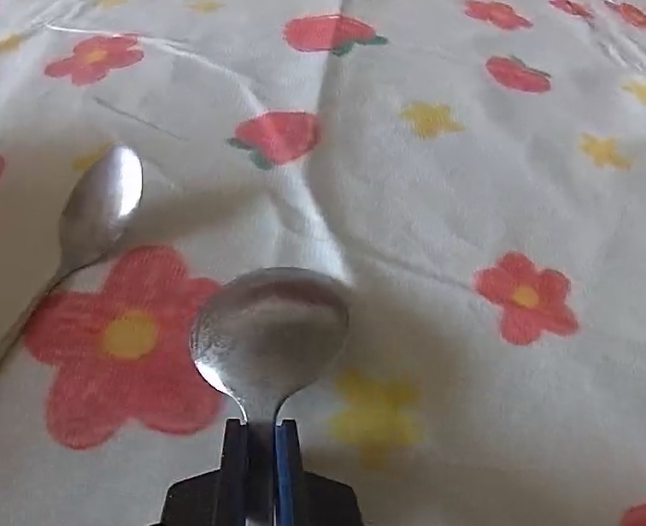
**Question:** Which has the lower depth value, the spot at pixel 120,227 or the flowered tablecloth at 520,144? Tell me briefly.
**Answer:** That would be the spot at pixel 120,227.

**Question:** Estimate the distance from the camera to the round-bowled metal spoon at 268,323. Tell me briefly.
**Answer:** Its depth is about 0.140 m.

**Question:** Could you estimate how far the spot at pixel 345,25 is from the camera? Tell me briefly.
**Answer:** I'd estimate 0.272 m.

